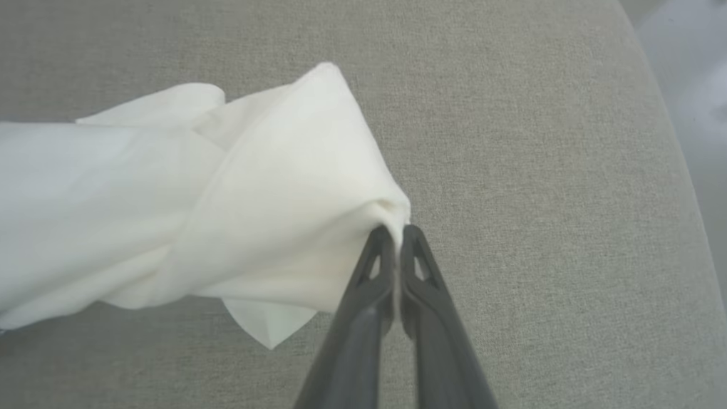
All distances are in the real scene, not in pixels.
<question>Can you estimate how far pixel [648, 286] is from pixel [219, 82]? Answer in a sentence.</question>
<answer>The direct distance between pixel [219, 82] and pixel [648, 286] works out to 0.281 meters.</answer>
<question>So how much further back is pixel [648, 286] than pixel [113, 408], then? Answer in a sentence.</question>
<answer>How much farther pixel [648, 286] is than pixel [113, 408] from the camera: 0.047 meters.</answer>
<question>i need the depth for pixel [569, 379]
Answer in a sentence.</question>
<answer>The depth at pixel [569, 379] is 0.179 meters.</answer>
